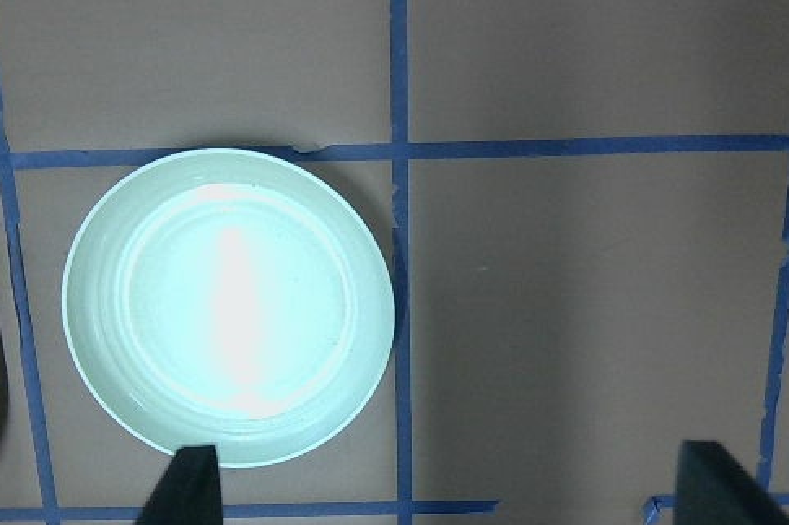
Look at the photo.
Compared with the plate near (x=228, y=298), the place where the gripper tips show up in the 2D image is lower.
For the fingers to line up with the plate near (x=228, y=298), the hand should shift 5 inches to the left.
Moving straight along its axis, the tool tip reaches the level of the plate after 12 inches.
